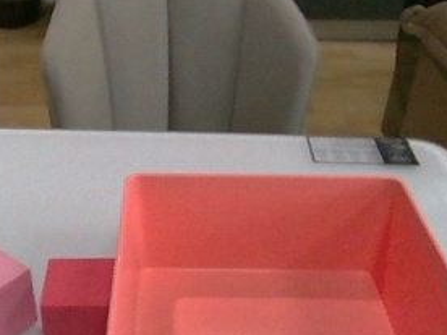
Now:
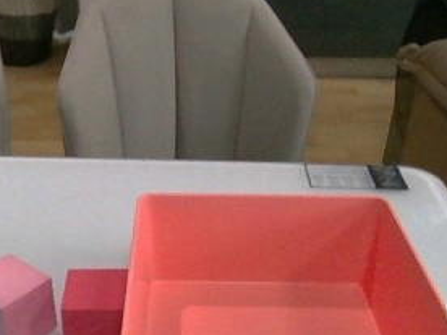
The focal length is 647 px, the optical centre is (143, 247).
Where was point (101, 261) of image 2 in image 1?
[86, 246]
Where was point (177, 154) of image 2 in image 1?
[169, 125]
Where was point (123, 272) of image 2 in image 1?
[110, 262]
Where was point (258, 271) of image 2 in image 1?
[258, 257]
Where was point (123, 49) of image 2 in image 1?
[113, 11]
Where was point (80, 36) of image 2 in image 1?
out of view
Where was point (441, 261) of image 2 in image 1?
out of view
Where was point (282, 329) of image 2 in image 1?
[285, 323]
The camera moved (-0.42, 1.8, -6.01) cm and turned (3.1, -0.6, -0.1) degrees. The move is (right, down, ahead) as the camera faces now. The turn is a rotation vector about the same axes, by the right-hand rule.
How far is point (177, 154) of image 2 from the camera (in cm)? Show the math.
In image 1: (169, 125)
Lens distortion: small
Without the rotation = (169, 125) rotated by (-3.1, 0.6, 0.1) degrees = (176, 161)
Disparity in y = 161 - 154 = 7 px, too small to triangulate
Depth: about 121.1 cm
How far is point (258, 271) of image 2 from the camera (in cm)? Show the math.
In image 1: (258, 257)
Lens distortion: small
Without the rotation = (258, 257) rotated by (-3.1, 0.6, 0.1) degrees = (265, 292)
Disparity in y = 292 - 271 = 21 px
Pixels from centre = 292 - 247 = 45 px
Depth = (focal length * move down - pixels from centre * move ahead) / disparity = (647 * 1.8 - 45 * (-6.01)) / 21 = (1164.6 - (-270.45)) / 21 = 1435.05 / 21 = 68.3 cm
